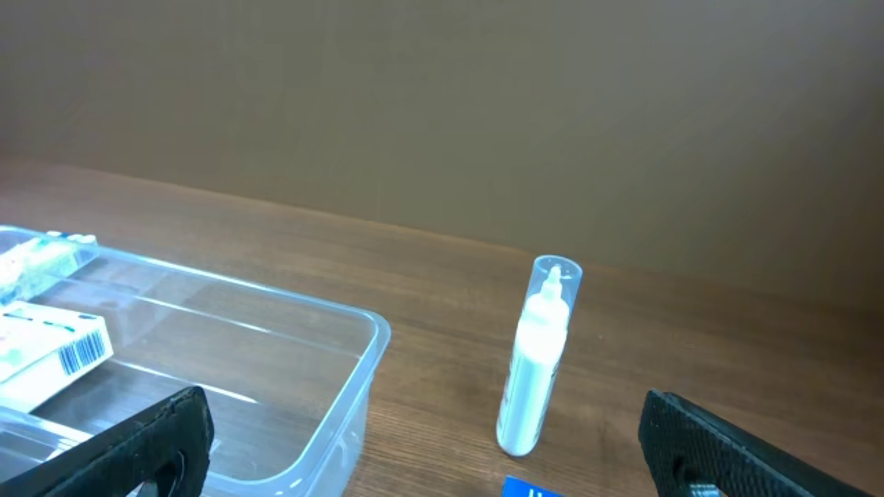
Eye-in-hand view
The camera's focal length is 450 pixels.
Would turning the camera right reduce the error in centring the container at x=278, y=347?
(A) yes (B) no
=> B
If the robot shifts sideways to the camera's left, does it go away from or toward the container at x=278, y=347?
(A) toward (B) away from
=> A
